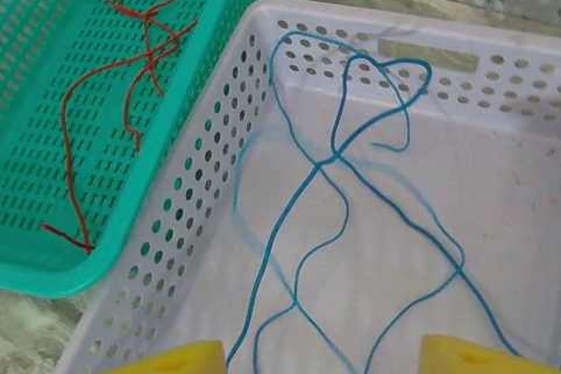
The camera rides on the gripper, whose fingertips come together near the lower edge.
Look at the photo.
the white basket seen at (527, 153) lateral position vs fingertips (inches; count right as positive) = 6
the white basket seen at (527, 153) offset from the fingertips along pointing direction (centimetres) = 23
